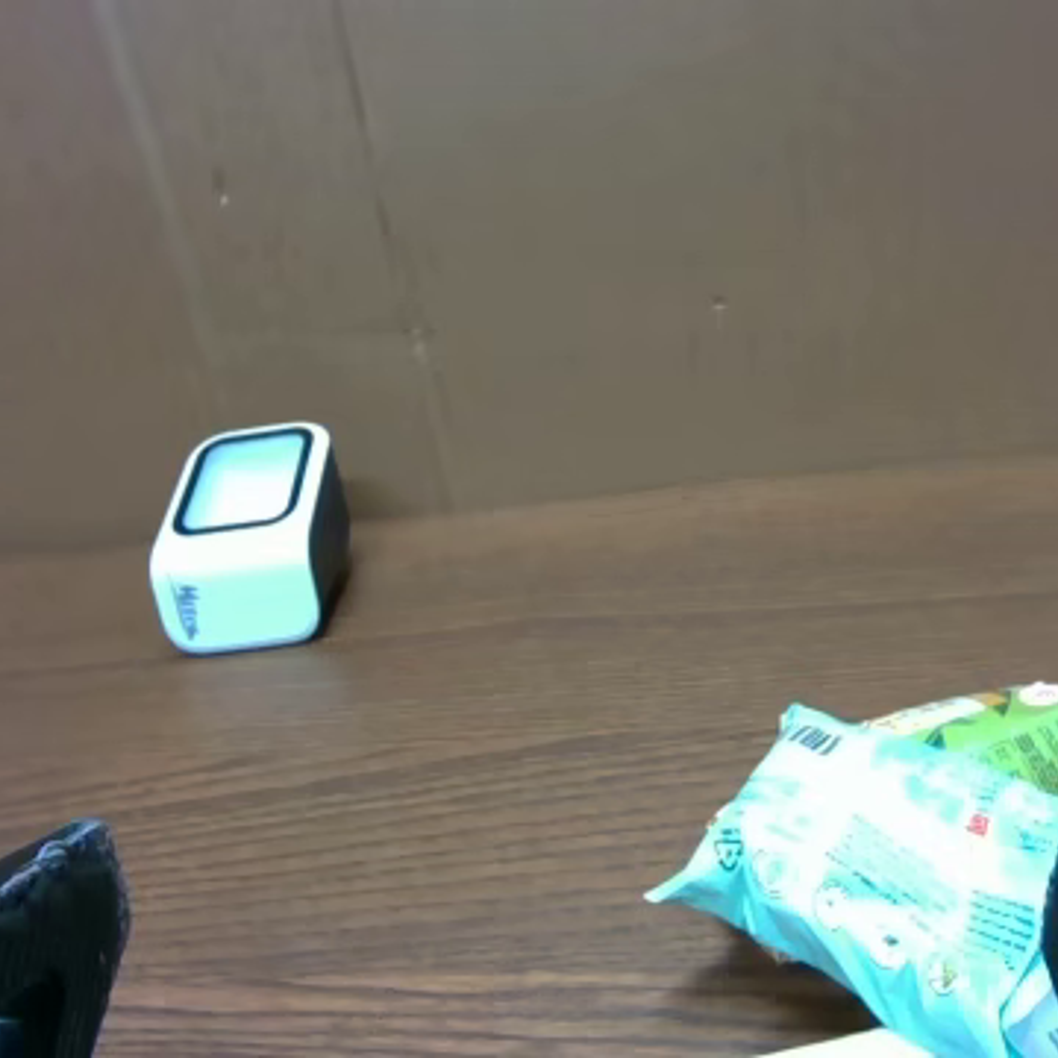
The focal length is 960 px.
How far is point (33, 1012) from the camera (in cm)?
8.2
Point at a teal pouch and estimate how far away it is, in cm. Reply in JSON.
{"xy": [877, 850], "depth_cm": 25.4}
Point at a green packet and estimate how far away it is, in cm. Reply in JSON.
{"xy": [1041, 730], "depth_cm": 29.4}
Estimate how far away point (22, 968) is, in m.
0.079
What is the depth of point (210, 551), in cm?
51.1
